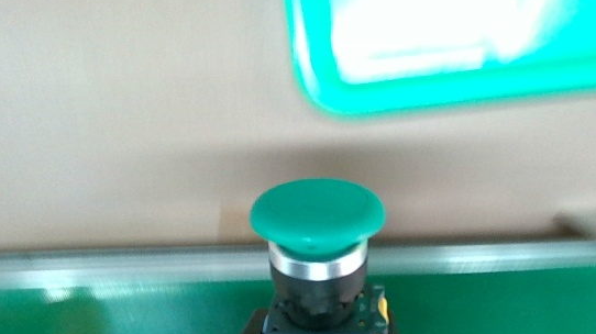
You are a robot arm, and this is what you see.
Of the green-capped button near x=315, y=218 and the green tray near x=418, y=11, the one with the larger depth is the green tray.
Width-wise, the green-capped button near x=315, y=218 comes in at 0.038 m.
